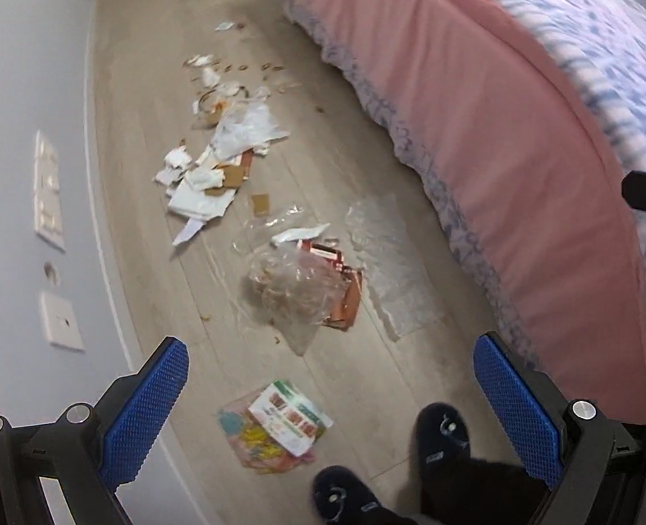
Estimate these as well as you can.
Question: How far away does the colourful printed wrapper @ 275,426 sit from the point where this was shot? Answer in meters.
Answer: That's 0.673 meters.

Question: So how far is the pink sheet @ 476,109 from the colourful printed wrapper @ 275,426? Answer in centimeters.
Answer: About 72.5 centimeters, straight-line.

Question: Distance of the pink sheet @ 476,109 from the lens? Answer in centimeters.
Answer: Approximately 53.7 centimeters.

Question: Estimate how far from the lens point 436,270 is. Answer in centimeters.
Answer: 79.7 centimeters from the camera.

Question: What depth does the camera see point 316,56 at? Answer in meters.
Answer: 1.026 meters or so.

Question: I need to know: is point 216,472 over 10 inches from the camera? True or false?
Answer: True

